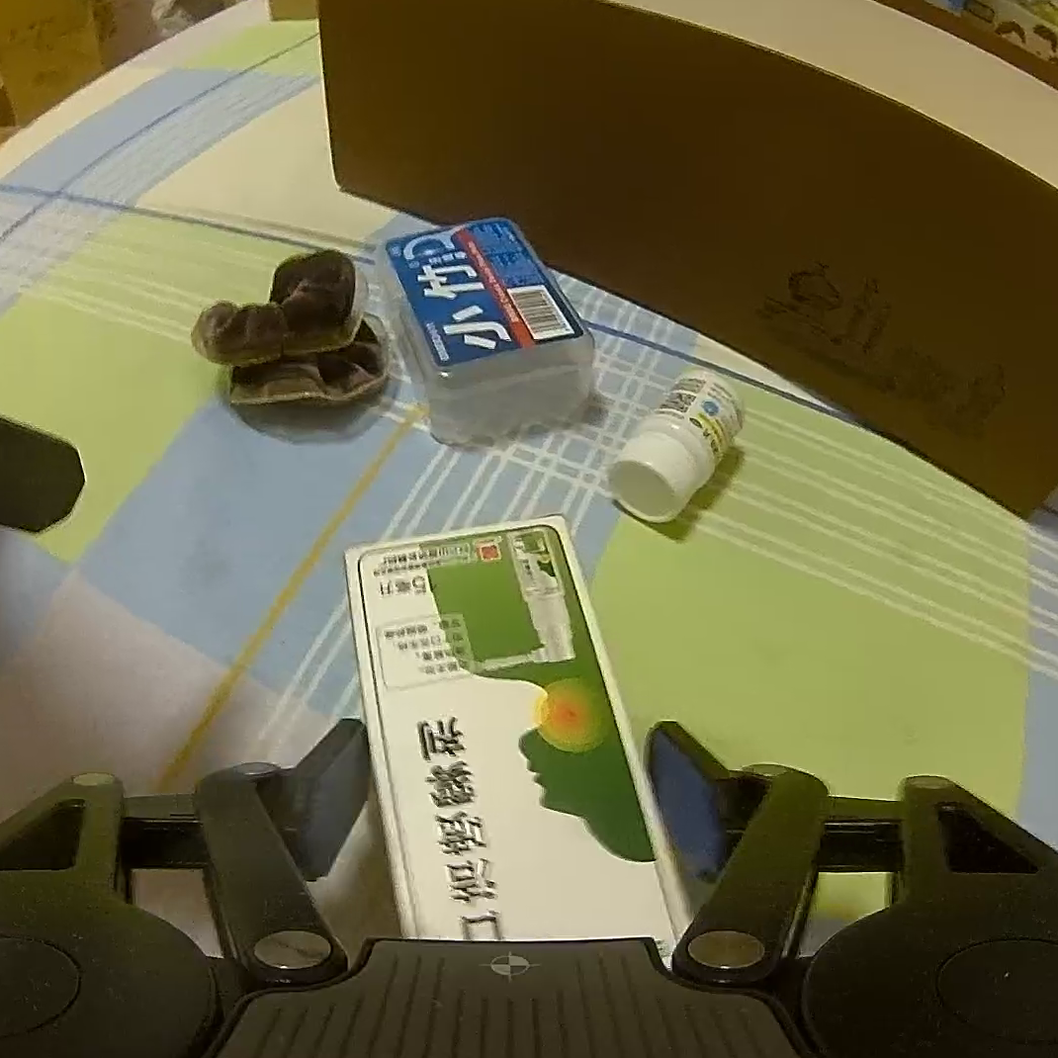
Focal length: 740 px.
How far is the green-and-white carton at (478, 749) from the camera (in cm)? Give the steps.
True size ≈ 4.7 cm
Edges: (372, 767), (627, 725)
Size in pixels = sqrt((627 - 372)^2 + (767 - 725)^2) = 258 px
Depth = focal length * true size / size in pixels = 740 * 4.7 / 258 = 13.5 cm
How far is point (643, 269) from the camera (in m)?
0.262
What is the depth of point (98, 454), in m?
0.230
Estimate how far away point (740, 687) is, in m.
0.194
